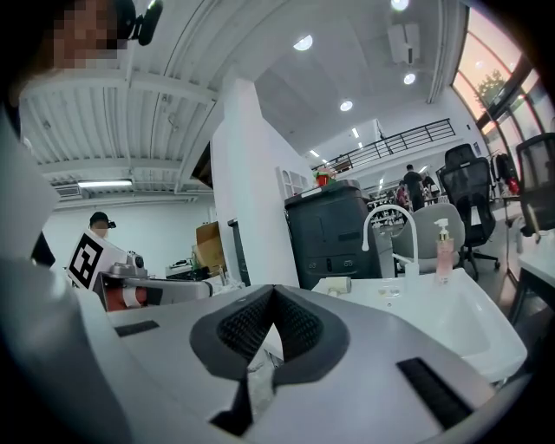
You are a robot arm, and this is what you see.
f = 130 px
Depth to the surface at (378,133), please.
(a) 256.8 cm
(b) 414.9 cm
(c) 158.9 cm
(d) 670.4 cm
(b) 414.9 cm
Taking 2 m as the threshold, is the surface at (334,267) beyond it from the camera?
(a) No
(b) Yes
(a) No
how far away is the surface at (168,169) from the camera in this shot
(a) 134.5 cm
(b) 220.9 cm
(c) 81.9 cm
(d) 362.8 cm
(b) 220.9 cm
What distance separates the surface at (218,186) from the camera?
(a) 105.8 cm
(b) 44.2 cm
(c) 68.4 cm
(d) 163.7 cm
(d) 163.7 cm
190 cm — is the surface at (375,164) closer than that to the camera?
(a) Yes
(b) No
(b) No
